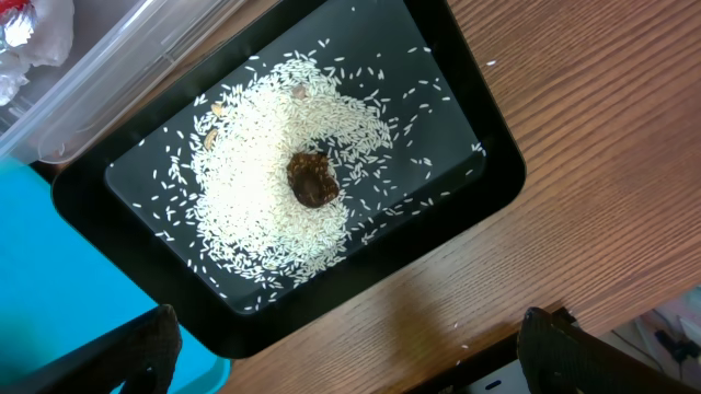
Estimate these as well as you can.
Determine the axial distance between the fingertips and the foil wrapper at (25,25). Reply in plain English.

For the fingertips to be even with the foil wrapper at (25,25), the arm must advance 4.2 in.

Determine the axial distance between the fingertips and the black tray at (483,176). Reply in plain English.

For the fingertips to be even with the black tray at (483,176), the arm must advance 7.5 in.

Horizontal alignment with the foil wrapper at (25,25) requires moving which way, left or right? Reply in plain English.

Relative to the gripper, the foil wrapper at (25,25) is on the left.

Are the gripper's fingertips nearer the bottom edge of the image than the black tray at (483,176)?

Yes.

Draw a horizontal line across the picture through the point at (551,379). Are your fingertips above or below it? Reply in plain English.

In the picture, the fingertips are above the point at (551,379).

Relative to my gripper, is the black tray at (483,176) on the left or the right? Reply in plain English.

To center on the black tray at (483,176), the arm must translate right.

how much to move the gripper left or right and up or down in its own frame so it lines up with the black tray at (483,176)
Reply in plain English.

To center the black tray at (483,176) on the tool axis, the gripper moves 4.2 in right and 1.2 in down.

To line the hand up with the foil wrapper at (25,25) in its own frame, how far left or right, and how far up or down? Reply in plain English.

Aligning the claw with the foil wrapper at (25,25) in the end effector's frame takes 5.8 in left and 2.9 in up.

